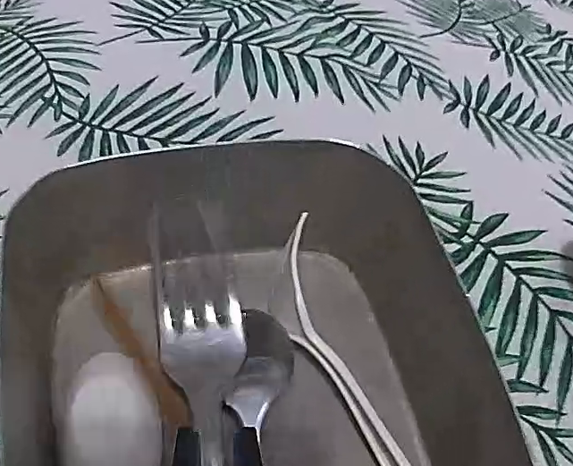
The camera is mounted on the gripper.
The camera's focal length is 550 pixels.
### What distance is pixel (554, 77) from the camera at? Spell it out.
thirty-six centimetres

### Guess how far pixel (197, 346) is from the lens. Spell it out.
fifteen centimetres

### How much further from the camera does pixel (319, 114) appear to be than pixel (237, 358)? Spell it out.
thirteen centimetres

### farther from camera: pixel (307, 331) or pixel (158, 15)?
pixel (158, 15)

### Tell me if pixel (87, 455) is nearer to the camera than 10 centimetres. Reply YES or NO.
NO

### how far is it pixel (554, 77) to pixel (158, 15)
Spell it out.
twenty-eight centimetres

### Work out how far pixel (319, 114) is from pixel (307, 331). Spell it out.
thirteen centimetres

